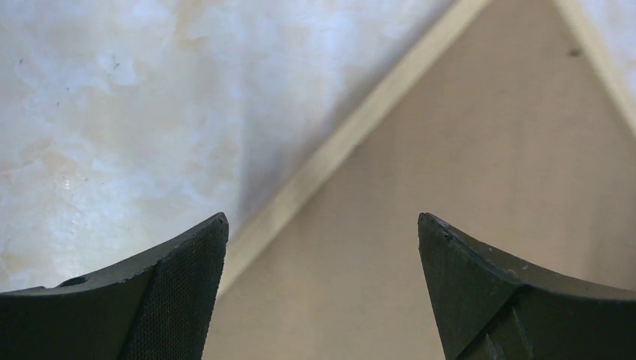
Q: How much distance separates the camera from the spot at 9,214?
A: 0.166 m
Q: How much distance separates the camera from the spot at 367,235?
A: 0.225 m
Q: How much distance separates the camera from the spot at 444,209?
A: 0.240 m
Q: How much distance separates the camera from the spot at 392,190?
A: 0.227 m
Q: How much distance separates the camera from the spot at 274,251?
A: 0.208 m
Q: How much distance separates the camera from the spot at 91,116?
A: 0.172 m
